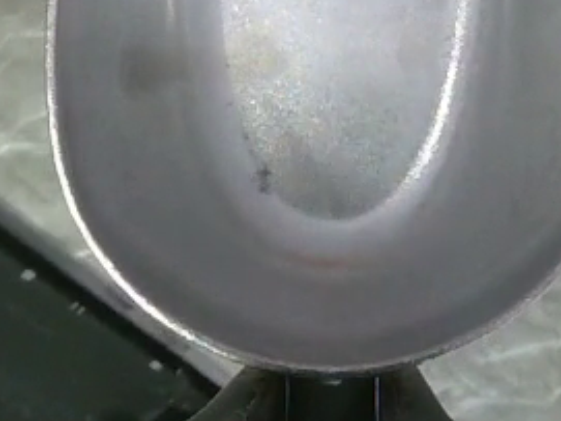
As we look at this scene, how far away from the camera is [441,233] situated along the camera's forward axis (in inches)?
5.00

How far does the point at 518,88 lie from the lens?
0.409ft

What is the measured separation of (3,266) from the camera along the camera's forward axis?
0.971 ft

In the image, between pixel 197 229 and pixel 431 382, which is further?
pixel 431 382

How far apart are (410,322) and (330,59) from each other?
44 mm

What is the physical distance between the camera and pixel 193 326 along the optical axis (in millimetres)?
115

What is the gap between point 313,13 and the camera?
5.19 inches

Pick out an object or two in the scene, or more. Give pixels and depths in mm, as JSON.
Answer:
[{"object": "shiny silver metal scoop", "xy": [332, 42], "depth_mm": 132}]

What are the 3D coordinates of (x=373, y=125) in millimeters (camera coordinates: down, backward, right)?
(-14, -133, 15)

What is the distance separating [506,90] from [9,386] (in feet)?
0.861

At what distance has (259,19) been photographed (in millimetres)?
133

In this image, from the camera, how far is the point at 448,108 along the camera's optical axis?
5.16 inches

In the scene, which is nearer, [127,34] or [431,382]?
[127,34]

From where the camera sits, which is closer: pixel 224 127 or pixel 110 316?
pixel 224 127

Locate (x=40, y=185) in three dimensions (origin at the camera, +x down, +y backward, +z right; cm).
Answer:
(-0.8, -27.8, -7.8)

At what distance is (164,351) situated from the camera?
31.7 cm

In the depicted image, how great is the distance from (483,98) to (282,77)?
0.032 m

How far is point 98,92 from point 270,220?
3.2 cm
